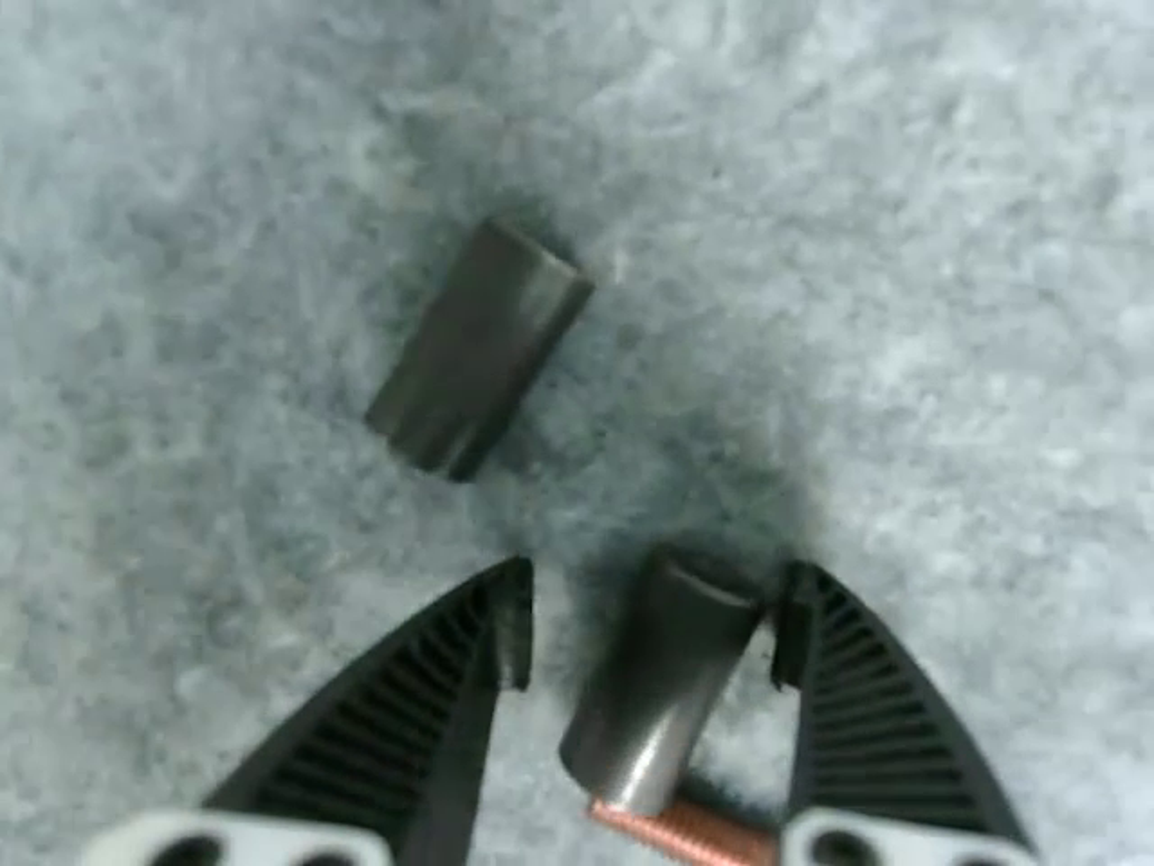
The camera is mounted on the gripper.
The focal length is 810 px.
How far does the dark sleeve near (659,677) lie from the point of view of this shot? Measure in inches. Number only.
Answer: 4
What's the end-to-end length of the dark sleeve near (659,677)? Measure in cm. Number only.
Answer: 3
